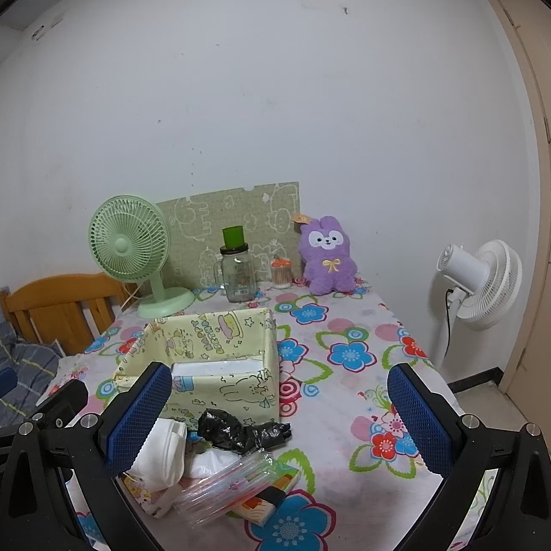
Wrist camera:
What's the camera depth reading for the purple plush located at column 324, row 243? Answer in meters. The camera is 0.653 m from the purple plush located at column 324, row 243.
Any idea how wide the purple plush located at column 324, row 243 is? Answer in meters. Somewhere near 0.120 m.
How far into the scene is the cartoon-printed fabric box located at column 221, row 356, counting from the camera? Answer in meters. I'd estimate 0.409 m.
